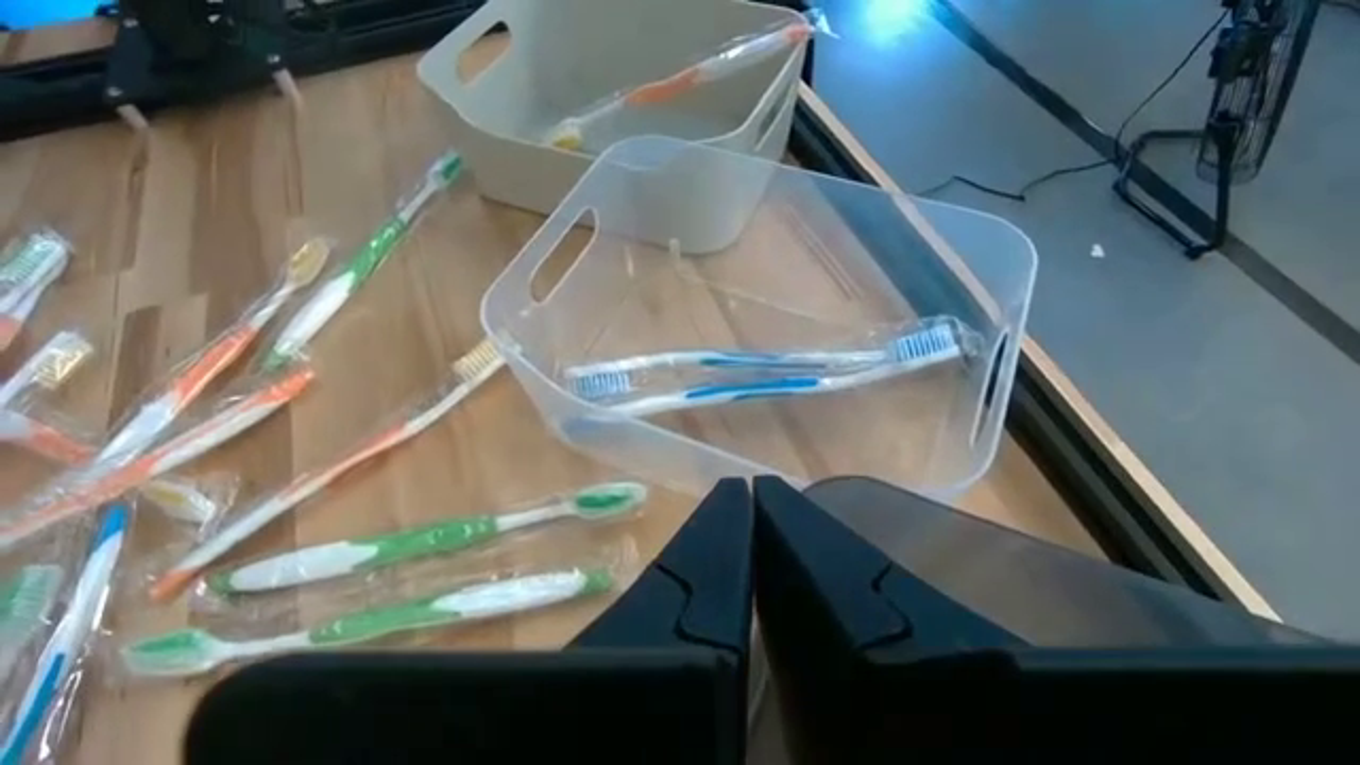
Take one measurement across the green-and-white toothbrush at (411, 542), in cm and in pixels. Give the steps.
True size ~ 18.4 cm
Opposite edges: (210, 586), (646, 492)
Size in pixels = sqrt((646 - 210)**2 + (586 - 492)**2) = 446 px
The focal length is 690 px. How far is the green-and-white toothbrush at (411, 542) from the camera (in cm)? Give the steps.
Distance = focal length * true size / size in pixels = 690 * 18.4 / 446 = 28.5 cm
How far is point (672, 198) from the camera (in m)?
0.354
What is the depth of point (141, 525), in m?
0.301
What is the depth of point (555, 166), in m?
0.379
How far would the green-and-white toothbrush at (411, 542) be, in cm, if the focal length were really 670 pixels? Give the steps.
Distance = focal length * true size / size in pixels = 670 * 18.4 / 446 = 27.6 cm
